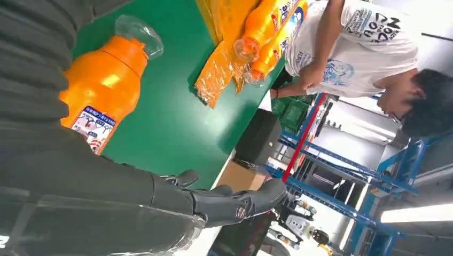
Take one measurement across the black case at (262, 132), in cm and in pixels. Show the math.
Real span ≈ 21.2 cm
Edge pixels: (247, 161), (273, 114)
Span in pixels = √((273 − 247)² + (161 − 114)²) = 54 px
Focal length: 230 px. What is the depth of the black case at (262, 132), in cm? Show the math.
Depth = focal length × real span / span in pixels = 230 × 21.2 / 54 = 90.3 cm
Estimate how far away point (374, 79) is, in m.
0.867
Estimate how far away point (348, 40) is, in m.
0.824
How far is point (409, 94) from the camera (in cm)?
78.9
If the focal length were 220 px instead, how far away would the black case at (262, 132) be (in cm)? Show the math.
Depth = focal length × real span / span in pixels = 220 × 21.2 / 54 = 86.4 cm
